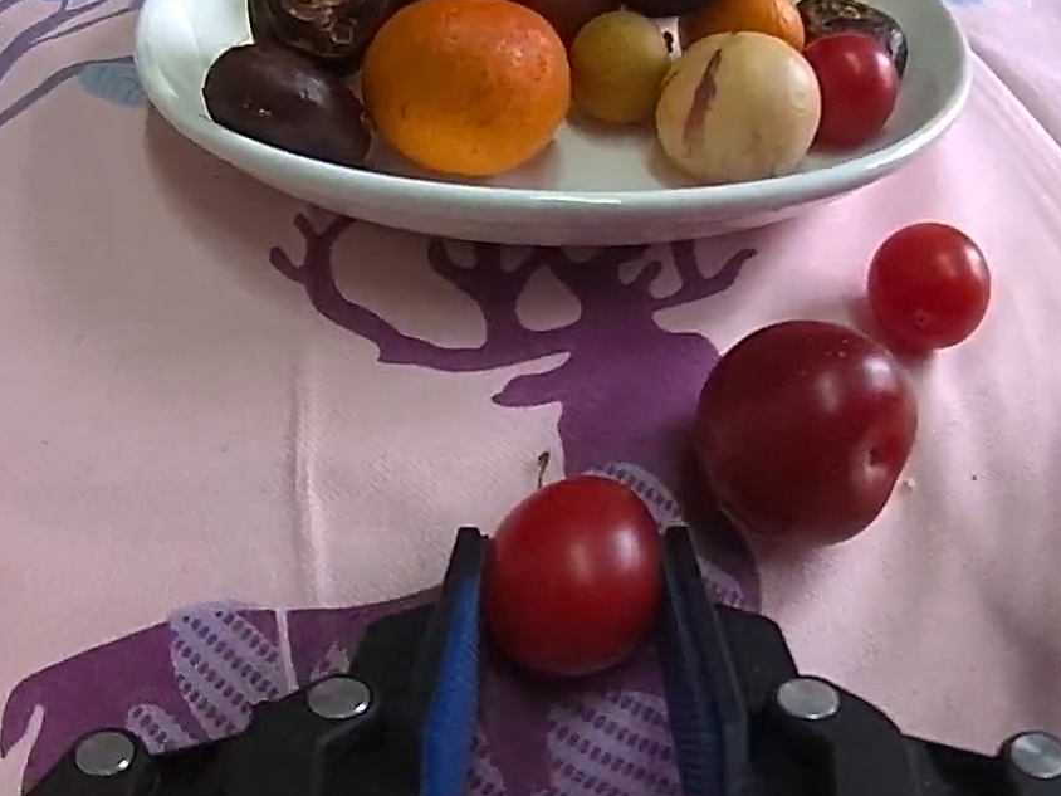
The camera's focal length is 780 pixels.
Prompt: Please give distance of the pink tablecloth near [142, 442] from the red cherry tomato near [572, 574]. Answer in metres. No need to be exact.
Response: 0.09m.

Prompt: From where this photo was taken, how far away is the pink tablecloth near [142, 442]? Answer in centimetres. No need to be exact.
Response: 14cm.

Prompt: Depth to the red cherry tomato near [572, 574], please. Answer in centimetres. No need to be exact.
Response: 11cm.

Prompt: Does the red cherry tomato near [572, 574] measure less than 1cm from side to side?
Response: No.

